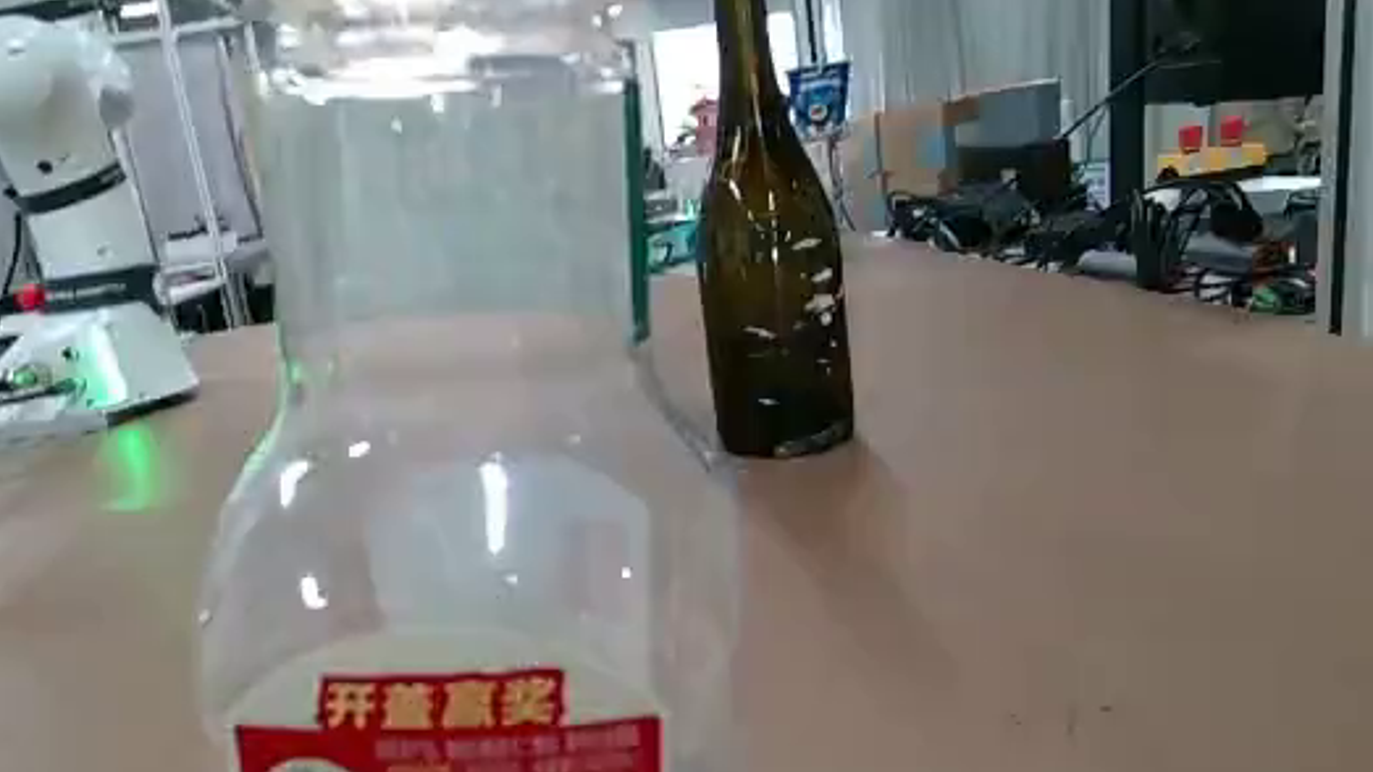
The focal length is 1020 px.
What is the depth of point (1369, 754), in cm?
27.6
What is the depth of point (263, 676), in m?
0.10
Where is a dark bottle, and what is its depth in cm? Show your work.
Location: (770, 258)
Edges: (704, 200), (821, 191)
Span in pixels = √((821 − 704)² + (200 − 191)²) = 117 px
True span ≈ 6.8 cm
Depth = focal length × true span ÷ span in pixels = 1020 × 6.8 ÷ 117 = 59.3 cm
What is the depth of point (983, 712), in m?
0.32
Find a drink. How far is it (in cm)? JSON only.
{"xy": [465, 621], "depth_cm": 9.4}
